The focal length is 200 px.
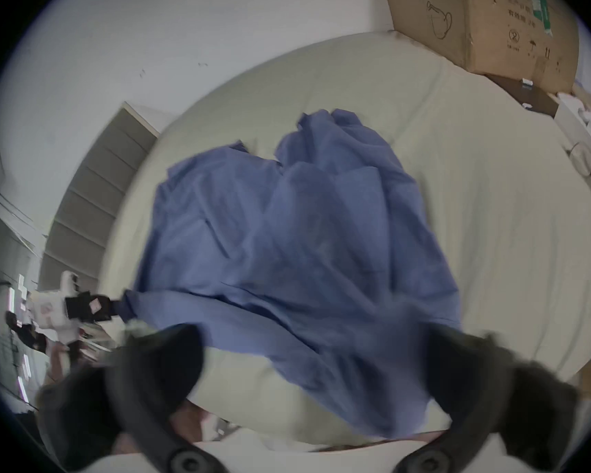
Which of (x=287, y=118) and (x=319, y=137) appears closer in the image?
(x=319, y=137)

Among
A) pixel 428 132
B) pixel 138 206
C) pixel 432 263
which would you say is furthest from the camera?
pixel 138 206

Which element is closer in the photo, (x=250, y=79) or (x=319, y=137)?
(x=319, y=137)

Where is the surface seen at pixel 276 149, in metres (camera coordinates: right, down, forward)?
(-0.031, -0.138, 0.291)

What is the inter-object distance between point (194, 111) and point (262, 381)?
1050 millimetres

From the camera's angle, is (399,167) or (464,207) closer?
(464,207)

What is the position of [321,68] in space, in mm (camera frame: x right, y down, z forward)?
(63, -452, 393)

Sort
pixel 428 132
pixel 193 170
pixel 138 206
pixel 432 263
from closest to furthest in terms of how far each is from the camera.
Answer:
pixel 432 263 → pixel 428 132 → pixel 193 170 → pixel 138 206

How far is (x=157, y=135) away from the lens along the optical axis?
100.5 centimetres

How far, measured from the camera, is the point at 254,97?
458 mm

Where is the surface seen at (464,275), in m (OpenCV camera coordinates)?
(0.153, 0.036, 0.130)

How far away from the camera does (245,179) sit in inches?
11.37

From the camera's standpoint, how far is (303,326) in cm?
17.6

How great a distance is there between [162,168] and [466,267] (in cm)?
81.0

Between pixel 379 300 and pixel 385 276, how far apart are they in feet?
0.075

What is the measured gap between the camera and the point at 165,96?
78.7 cm

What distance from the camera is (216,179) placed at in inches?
13.19

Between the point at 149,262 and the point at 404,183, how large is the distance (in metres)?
0.469

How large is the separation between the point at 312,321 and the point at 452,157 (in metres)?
0.250

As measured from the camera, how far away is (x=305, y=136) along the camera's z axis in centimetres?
27.0

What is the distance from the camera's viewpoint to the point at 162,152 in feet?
2.208

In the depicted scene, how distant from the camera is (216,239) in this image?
11.19 inches

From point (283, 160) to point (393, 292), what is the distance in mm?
222
